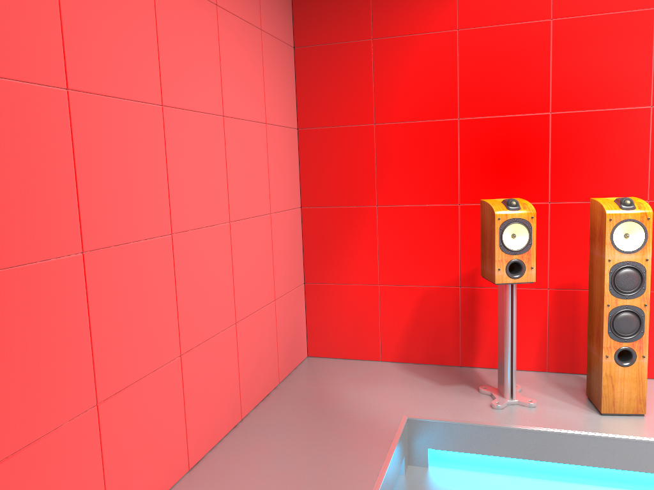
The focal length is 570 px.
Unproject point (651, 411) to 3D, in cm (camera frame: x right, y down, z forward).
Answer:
(159, 81, 277)

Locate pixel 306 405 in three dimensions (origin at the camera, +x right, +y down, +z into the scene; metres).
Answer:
(-0.11, 0.85, 3.00)

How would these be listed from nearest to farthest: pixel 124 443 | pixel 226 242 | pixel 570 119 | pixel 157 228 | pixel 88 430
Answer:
pixel 88 430 → pixel 124 443 → pixel 157 228 → pixel 226 242 → pixel 570 119

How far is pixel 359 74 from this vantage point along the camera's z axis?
344 centimetres

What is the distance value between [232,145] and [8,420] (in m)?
1.60

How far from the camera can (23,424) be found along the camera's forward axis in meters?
1.56

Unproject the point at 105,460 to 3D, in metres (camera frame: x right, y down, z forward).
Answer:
(-0.73, 0.72, 1.88)

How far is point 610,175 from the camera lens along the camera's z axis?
3101mm

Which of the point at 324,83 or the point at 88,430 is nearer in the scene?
the point at 88,430

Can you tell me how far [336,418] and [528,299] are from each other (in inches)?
53.2

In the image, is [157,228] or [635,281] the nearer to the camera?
[157,228]

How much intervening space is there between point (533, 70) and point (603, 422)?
1.88 meters

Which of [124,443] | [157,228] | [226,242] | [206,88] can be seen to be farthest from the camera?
[226,242]

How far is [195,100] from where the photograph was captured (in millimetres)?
2419

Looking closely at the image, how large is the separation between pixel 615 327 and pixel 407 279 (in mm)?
1222

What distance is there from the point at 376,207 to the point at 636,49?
1.63m

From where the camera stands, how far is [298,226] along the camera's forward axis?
362 cm

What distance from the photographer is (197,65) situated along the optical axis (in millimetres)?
2432

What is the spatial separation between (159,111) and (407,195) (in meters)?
1.72

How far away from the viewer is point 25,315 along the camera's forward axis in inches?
61.5

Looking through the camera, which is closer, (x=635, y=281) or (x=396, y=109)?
(x=635, y=281)

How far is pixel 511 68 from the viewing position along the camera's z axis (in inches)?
125

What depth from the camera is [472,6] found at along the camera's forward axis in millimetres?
3193
